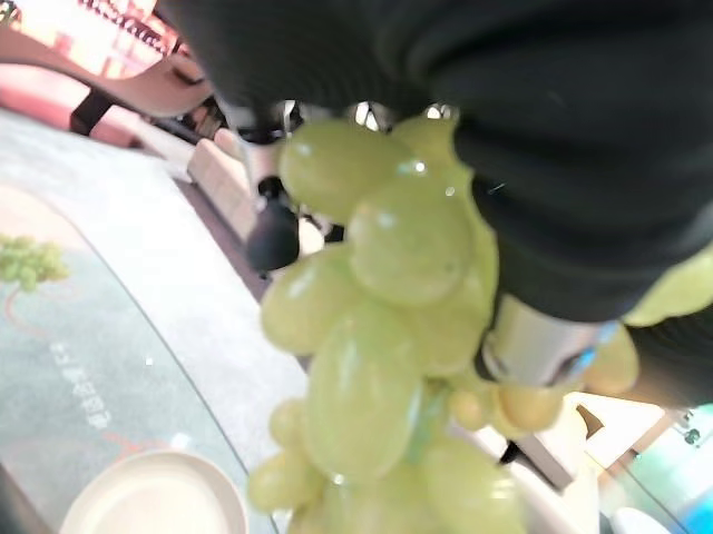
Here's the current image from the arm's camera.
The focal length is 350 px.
Is the distance from the camera to the point at column 325, row 220 greater than the distance to the point at column 451, row 402? (Y/N)
=> N.
Is the distance from the camera to the point at column 530, row 362 greater than the distance to the point at column 266, row 485? (Y/N)
=> N.
Is the distance from the camera to the point at column 388, row 199 greater than the distance to the point at column 95, row 422? (Y/N)
=> N.
Check whether the distance from the camera to the point at column 535, row 279 is below 3 cm. (Y/N)
=> N.
Q: distance between the point at column 535, row 279 and the point at column 530, row 362?
=> Measured point to point, the point at column 535, row 279 and the point at column 530, row 362 are 3 cm apart.
